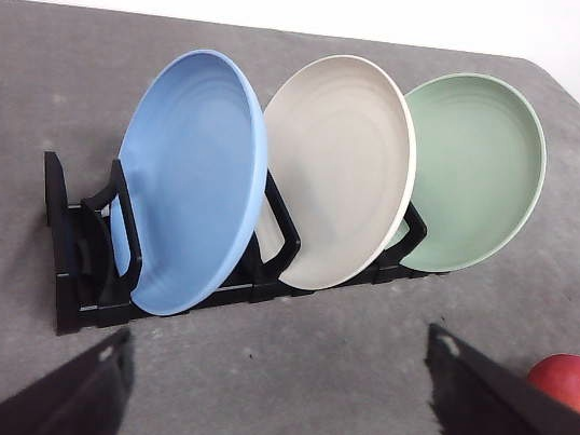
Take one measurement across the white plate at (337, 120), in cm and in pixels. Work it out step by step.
Physical size ≈ 19.1 cm
Edges: (332, 56), (354, 274)
Apparent size = √((354 - 332)² + (274 - 56)²) = 219 px
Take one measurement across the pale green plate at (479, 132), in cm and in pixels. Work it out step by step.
Physical size ≈ 18.6 cm
Edges: (472, 263), (476, 74)
Apparent size = √((476 - 472)² + (263 - 74)²) = 189 px
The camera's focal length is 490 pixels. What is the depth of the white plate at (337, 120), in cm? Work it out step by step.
Depth = focal length × physical size / apparent size = 490 × 19.1 / 219 = 42.7 cm
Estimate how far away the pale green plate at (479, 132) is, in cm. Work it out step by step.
Depth = focal length × physical size / apparent size = 490 × 18.6 / 189 = 48.2 cm
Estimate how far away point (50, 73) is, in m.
0.560
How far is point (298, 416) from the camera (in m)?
0.395
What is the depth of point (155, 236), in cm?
42.3
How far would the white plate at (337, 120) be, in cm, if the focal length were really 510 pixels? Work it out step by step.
Depth = focal length × physical size / apparent size = 510 × 19.1 / 219 = 44.5 cm
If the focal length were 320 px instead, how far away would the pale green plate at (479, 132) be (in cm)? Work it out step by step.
Depth = focal length × physical size / apparent size = 320 × 18.6 / 189 = 31.5 cm
